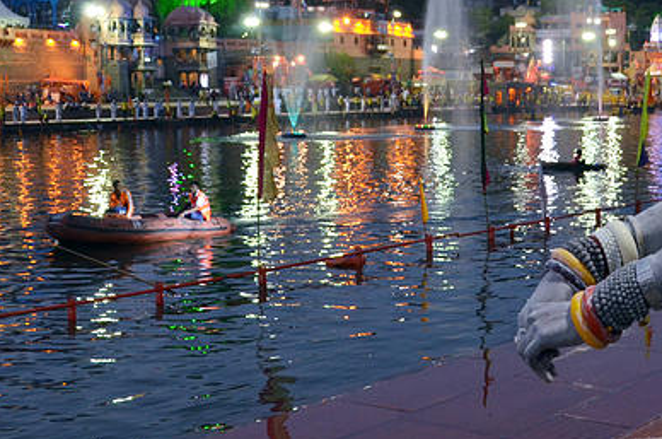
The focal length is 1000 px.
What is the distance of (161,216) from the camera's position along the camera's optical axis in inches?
947

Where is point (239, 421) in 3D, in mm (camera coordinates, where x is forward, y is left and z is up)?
(10730, 918, -2078)

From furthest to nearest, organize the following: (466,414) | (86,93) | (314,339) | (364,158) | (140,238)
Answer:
(86,93), (364,158), (140,238), (314,339), (466,414)

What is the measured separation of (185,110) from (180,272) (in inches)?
2212

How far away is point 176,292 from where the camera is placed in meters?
18.2

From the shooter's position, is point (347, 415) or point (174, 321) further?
point (174, 321)

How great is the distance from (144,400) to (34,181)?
92.1ft

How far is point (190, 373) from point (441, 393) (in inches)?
216

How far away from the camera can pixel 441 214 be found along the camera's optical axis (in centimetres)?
2788

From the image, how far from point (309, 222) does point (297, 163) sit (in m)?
17.5

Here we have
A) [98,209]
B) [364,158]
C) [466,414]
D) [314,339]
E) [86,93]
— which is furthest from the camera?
[86,93]

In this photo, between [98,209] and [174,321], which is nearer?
[174,321]

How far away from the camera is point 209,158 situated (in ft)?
161

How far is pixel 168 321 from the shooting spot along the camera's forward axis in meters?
15.7

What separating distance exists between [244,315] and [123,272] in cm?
606

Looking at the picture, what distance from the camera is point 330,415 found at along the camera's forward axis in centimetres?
782

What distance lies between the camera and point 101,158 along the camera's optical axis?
49147mm

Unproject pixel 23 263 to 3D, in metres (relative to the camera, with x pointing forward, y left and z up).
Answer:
(22.57, 6.50, -0.92)

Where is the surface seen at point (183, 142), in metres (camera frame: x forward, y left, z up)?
(59.11, 8.36, 4.46)

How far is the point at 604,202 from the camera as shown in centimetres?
2994

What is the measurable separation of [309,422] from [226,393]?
4295 mm

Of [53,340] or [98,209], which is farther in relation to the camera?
[98,209]

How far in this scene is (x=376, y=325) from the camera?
1459cm
